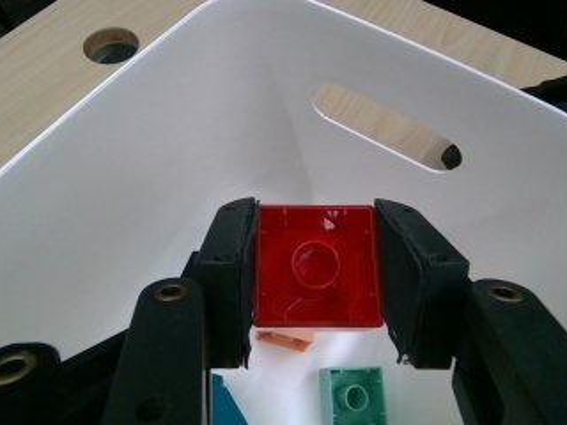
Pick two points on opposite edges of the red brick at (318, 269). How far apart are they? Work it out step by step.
Actual size ≈ 3.5 cm
Endpoints: (318, 206), (318, 326)
Size in pixels = 326 - 206 = 120 px
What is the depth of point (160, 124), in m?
0.176
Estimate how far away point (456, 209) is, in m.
0.214
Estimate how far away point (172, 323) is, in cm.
6.3
